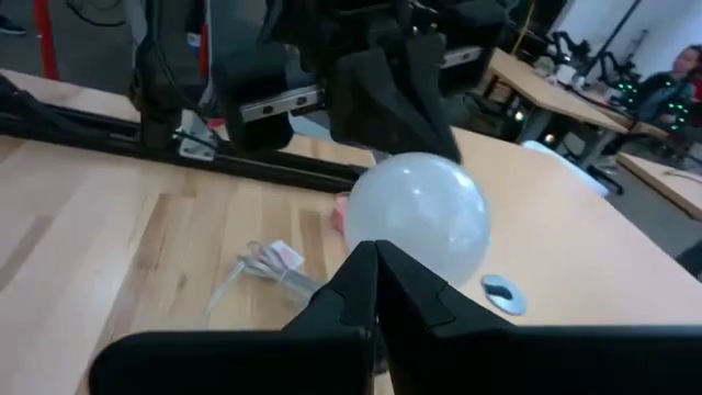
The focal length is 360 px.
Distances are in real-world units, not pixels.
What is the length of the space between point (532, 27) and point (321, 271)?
158.00 inches

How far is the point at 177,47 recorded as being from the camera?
0.46 metres

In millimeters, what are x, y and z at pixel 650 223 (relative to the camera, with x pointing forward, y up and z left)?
(3082, -239, -2641)

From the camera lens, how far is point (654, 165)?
4.670 feet

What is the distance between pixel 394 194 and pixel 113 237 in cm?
41.1

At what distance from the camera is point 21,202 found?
414 millimetres

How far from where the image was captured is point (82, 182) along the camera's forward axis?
18.48 inches

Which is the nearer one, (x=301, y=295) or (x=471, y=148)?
(x=301, y=295)

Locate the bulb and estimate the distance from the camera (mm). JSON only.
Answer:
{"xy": [422, 214], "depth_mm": 131}

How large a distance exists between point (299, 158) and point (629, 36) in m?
4.38

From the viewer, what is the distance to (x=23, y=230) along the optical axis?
1.273ft

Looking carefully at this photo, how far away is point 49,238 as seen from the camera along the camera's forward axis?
390 mm

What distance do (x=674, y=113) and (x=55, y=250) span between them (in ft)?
12.58

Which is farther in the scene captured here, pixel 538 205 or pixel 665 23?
pixel 665 23

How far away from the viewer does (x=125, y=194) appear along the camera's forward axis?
1.564 feet

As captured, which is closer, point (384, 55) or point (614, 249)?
point (384, 55)

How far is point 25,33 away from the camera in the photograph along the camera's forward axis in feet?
7.60

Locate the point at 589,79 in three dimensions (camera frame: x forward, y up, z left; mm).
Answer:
(2977, 978, -2032)
